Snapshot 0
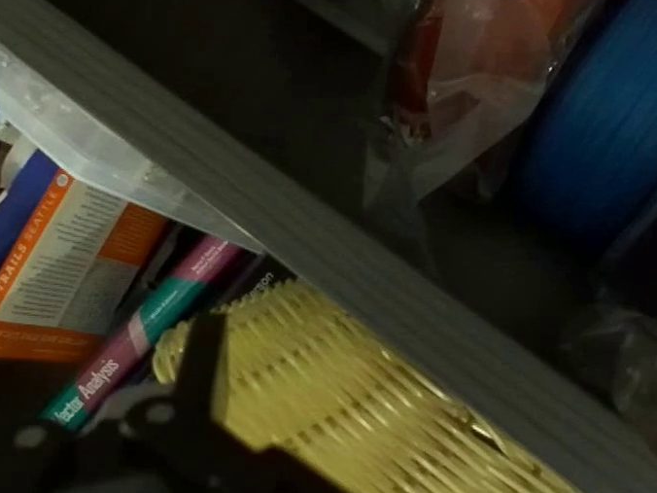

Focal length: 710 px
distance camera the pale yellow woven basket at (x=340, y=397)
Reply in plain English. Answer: The distance between the camera and the pale yellow woven basket at (x=340, y=397) comes out to 238 millimeters.
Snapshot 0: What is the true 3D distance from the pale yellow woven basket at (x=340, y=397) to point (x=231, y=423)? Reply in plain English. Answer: The straight-line distance between the pale yellow woven basket at (x=340, y=397) and point (x=231, y=423) is 37 millimeters.
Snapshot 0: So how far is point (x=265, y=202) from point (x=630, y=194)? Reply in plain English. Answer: Taking depth into account, point (x=265, y=202) and point (x=630, y=194) are 225 millimeters apart.
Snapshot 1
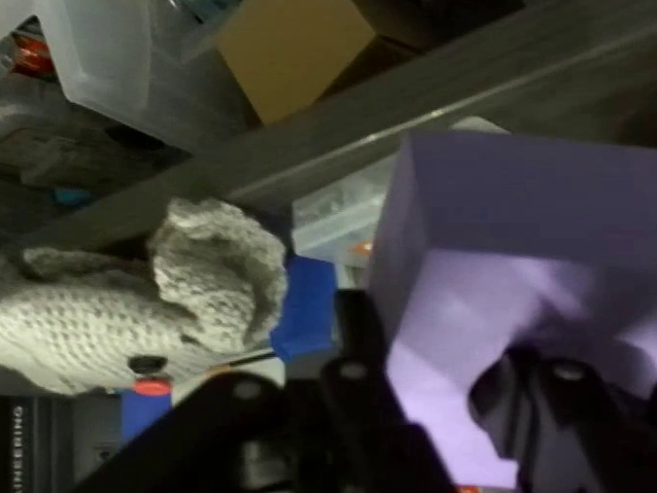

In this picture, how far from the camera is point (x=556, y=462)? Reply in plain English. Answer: The z-distance from the camera to point (x=556, y=462) is 115 millimeters.
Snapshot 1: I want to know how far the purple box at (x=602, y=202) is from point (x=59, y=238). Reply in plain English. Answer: The distance from the purple box at (x=602, y=202) to point (x=59, y=238) is 291 millimeters.
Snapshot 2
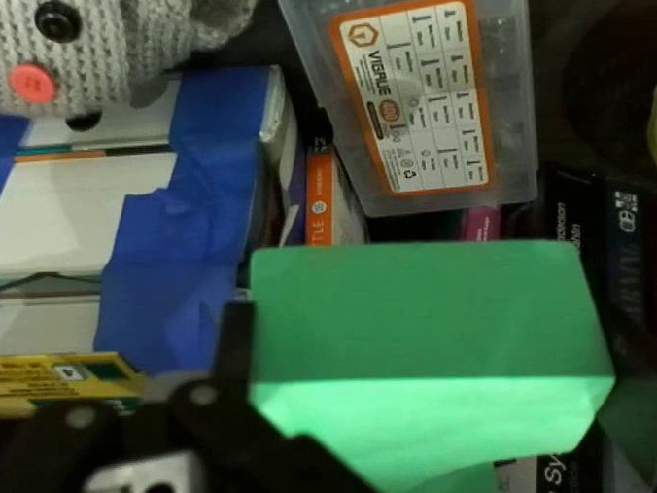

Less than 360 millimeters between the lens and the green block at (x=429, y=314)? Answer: Yes
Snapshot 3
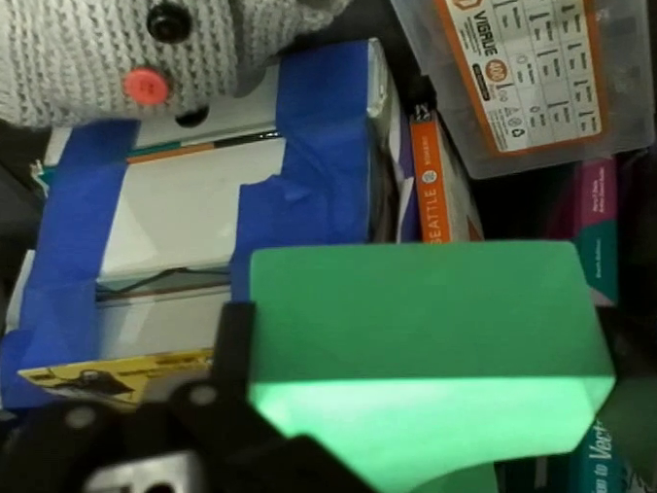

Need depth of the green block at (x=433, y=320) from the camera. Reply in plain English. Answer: Judging by eye, the green block at (x=433, y=320) is 147 millimeters from the camera.
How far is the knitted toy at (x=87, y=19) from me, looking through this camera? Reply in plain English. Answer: The picture puts the knitted toy at (x=87, y=19) at a depth of 285 millimeters.
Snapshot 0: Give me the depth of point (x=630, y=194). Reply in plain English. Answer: Point (x=630, y=194) sits 379 millimeters from the camera.
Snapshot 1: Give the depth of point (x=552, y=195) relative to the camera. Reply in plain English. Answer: Judging by eye, point (x=552, y=195) is 135 millimeters from the camera.
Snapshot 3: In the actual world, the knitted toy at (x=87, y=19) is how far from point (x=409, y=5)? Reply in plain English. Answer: Measured in 3D, the distance from the knitted toy at (x=87, y=19) to point (x=409, y=5) is 138 millimeters.
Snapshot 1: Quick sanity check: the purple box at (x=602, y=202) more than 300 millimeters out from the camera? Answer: No
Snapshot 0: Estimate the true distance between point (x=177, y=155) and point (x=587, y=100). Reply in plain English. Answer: The distance separating point (x=177, y=155) and point (x=587, y=100) is roughly 232 millimeters.
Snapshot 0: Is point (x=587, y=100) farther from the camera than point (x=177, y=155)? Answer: Yes
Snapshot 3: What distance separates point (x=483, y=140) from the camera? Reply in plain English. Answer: The distance from the camera to point (x=483, y=140) is 400 millimeters.
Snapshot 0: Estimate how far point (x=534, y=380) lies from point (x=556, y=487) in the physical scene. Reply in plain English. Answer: Point (x=556, y=487) and point (x=534, y=380) are 49 millimeters apart.
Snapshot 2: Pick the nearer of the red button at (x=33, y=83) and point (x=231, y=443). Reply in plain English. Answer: Of the two, the red button at (x=33, y=83) and point (x=231, y=443), the one nearest the camera is point (x=231, y=443).
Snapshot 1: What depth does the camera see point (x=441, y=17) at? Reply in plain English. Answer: The distance between the camera and point (x=441, y=17) comes out to 539 millimeters.
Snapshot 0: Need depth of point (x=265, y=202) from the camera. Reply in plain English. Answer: Judging by eye, point (x=265, y=202) is 241 millimeters from the camera.
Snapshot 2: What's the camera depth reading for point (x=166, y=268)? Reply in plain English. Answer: The distance from the camera to point (x=166, y=268) is 309 millimeters.
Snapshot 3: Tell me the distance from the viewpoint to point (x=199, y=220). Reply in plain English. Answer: The distance between the camera and point (x=199, y=220) comes out to 348 millimeters.
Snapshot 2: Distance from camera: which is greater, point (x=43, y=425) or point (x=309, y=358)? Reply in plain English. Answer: Between point (x=43, y=425) and point (x=309, y=358), the greater distance from the camera belongs to point (x=309, y=358).
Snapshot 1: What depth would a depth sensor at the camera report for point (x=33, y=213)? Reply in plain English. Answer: Point (x=33, y=213) appears at a camera distance of 733 millimeters.
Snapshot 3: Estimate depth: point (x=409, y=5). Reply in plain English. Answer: In camera coordinates, point (x=409, y=5) has a depth of 319 millimeters.
